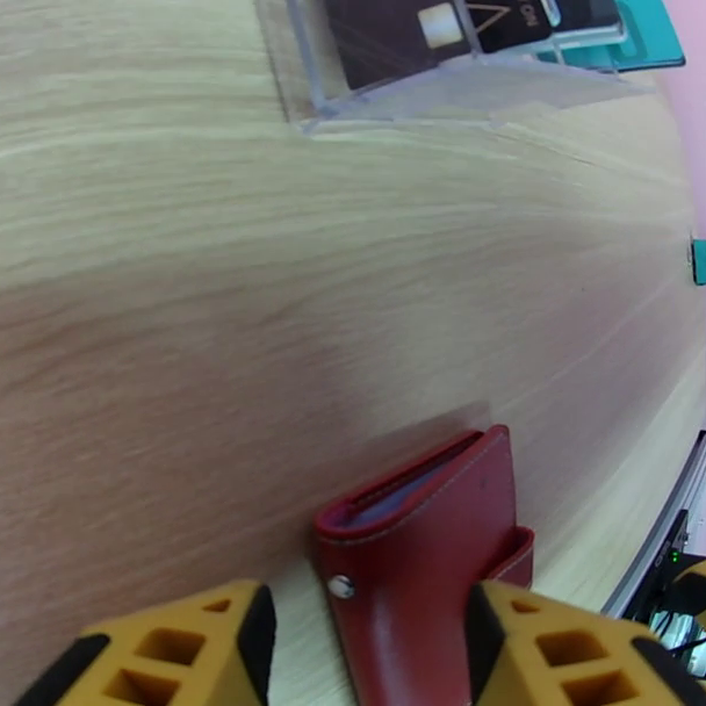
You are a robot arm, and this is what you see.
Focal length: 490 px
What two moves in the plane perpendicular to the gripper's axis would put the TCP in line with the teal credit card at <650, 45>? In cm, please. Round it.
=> 9 cm to the right; 13 cm up
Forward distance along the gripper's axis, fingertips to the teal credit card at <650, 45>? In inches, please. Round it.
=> 3 in
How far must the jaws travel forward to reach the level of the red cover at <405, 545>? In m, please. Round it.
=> 0.02 m
